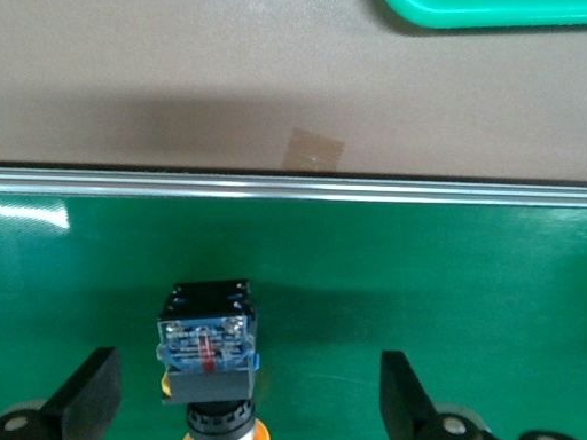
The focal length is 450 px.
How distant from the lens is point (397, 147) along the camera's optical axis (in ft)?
0.79

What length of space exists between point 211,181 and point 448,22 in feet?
0.42

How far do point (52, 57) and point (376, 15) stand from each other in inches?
6.41

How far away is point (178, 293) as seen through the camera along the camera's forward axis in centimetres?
17.9

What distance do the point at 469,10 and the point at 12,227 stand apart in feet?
0.71

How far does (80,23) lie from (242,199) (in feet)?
0.41

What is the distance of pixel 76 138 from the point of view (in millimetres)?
229

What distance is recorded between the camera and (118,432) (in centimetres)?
21.3

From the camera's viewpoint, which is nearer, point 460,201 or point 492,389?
point 460,201

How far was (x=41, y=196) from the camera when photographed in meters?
0.17

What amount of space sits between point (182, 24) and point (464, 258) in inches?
6.72

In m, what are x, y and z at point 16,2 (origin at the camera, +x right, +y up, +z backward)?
(-0.133, 0.104, -0.204)

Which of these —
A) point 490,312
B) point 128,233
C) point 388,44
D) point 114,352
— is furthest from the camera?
point 388,44

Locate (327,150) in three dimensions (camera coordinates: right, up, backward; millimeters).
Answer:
(18, 38, -239)

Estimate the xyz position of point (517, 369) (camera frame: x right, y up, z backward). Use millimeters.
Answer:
(105, -70, -212)

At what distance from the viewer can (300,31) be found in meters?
0.22

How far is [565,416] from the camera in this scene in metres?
0.22

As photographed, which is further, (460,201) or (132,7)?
(132,7)

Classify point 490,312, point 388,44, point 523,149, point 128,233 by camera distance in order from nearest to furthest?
point 128,233, point 490,312, point 388,44, point 523,149

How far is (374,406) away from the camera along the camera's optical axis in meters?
0.21

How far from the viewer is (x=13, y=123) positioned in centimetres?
22.4

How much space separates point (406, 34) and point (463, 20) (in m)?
0.03

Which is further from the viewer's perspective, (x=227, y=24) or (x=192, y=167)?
(x=192, y=167)
